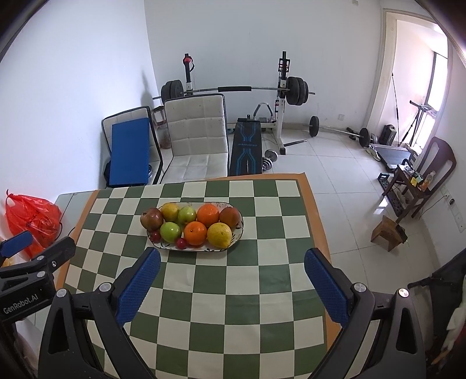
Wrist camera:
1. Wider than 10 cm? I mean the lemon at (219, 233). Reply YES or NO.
NO
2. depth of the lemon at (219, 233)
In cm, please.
42.4 cm
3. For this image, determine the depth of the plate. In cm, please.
47.2 cm
